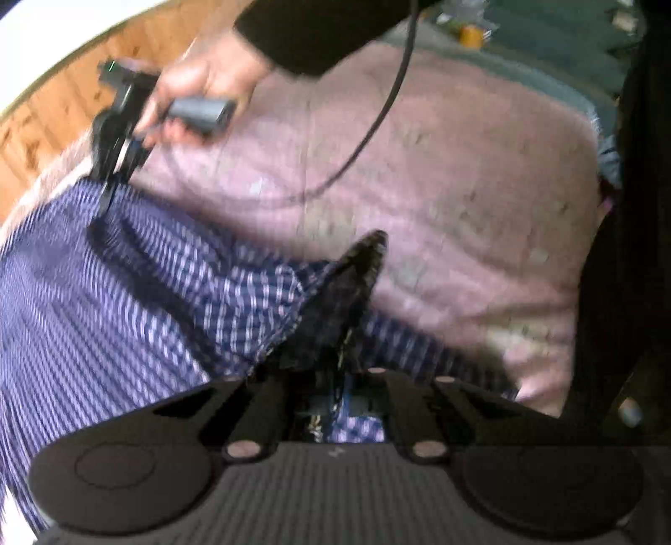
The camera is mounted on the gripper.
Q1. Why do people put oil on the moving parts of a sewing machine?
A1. Oil reduces friction, so the parts move smoothly and wear out more slowly.

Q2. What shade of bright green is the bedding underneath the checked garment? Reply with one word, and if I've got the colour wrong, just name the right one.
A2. Pink

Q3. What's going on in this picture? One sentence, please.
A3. A black gripper is at a blue and white checked garment spread on a bed, while a person's hand holds another black device against it.

Q4. What is the depth value of the checked shirt at (125, 302), in cm? Leave out the unit.
A4. 24.7

Q5. In this picture, how far from the camera is the point at (550, 219), in cm? Leave out the unit.
A5. 24.2

Q6. What's the camera's distance to the point at (225, 288), in cm? Leave out the unit.
A6. 25.6

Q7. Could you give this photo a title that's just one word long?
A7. Fabric

